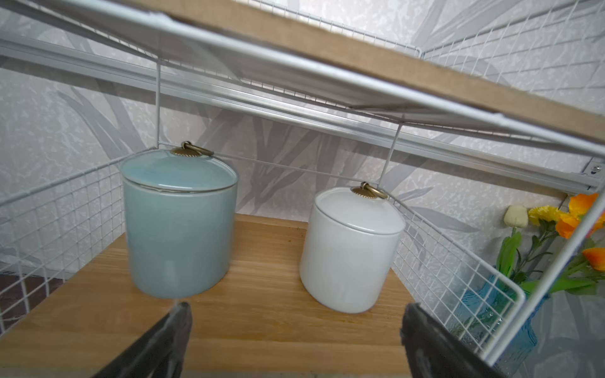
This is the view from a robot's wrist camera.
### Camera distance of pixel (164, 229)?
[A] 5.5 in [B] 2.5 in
[A] 5.5 in

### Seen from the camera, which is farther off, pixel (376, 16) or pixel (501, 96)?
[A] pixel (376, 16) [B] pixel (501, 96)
[A] pixel (376, 16)

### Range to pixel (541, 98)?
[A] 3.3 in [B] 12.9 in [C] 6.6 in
[A] 3.3 in

